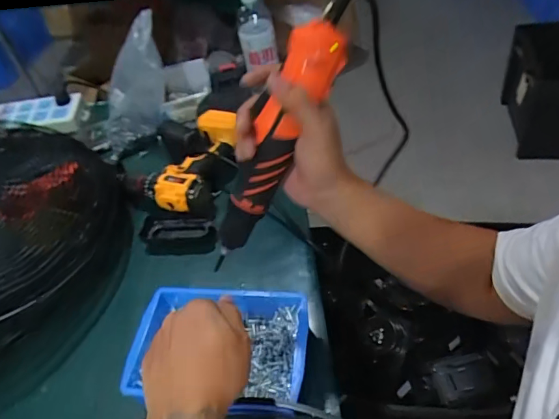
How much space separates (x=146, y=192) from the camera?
0.75m

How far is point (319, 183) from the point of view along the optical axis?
0.41m

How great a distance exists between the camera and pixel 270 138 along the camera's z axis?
0.40m

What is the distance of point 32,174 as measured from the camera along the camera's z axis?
32.94 inches

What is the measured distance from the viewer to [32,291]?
597 mm

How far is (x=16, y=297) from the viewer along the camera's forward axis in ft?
1.92

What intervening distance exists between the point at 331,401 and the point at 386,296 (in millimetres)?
630

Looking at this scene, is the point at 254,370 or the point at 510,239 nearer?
the point at 510,239

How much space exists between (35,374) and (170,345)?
0.36 m

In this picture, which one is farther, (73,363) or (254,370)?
(73,363)

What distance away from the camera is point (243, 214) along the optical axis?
0.44 m

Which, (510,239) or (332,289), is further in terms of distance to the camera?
(332,289)

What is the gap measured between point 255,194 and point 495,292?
10.79 inches

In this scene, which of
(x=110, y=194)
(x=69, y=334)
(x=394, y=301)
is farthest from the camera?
(x=394, y=301)

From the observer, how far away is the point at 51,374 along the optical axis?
590mm

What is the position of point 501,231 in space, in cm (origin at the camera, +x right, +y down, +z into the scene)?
(23.5, 2.4, 47.4)

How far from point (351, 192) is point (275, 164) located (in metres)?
0.07

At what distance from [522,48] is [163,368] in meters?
1.73

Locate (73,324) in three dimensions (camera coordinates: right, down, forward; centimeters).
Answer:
(-30.5, 17.0, 66.2)

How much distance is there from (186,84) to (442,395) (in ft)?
2.76

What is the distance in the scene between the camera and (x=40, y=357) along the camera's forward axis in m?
0.61

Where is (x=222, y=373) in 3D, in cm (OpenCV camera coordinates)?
(-4.4, 12.4, 33.9)

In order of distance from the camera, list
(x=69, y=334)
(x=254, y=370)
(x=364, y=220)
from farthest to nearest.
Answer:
1. (x=69, y=334)
2. (x=254, y=370)
3. (x=364, y=220)
